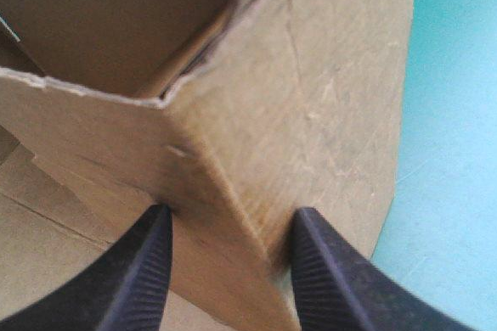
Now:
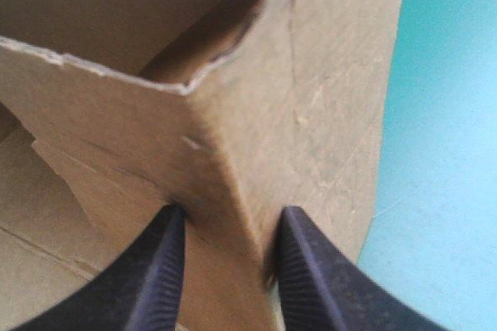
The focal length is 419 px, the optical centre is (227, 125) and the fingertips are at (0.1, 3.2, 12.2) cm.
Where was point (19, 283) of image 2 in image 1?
[56, 264]
